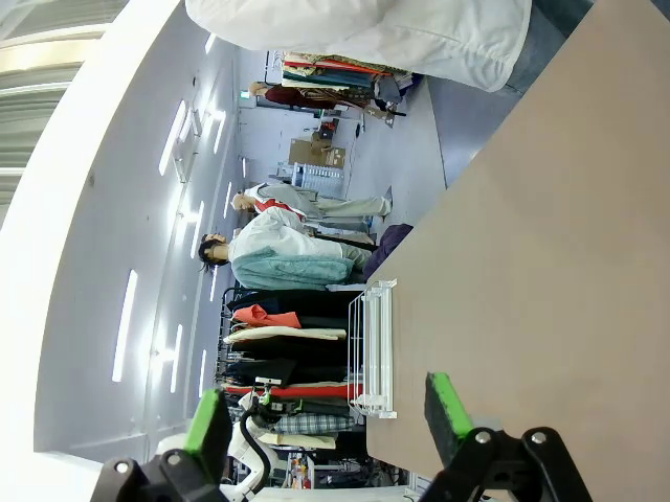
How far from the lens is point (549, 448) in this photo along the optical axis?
0.084 m

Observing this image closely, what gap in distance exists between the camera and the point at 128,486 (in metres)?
0.079

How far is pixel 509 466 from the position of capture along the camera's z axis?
0.087m
